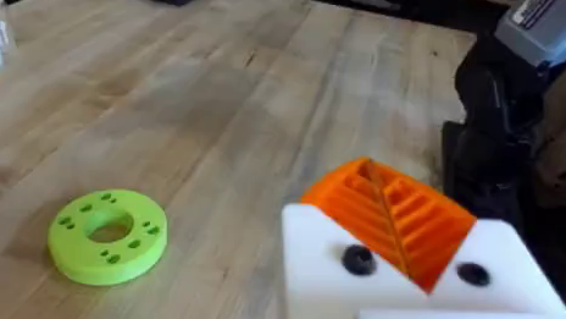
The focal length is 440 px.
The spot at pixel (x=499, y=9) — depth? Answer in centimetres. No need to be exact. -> Around 183 cm.
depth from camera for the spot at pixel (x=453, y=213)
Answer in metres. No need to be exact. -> I'd say 0.14 m.
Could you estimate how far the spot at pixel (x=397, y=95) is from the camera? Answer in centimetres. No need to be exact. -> Maybe 63 cm.
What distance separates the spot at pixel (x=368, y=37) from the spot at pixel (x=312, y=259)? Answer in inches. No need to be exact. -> I'd say 29 in.
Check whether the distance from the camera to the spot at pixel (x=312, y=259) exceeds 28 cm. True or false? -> false
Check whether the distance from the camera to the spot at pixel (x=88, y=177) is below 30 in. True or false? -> true
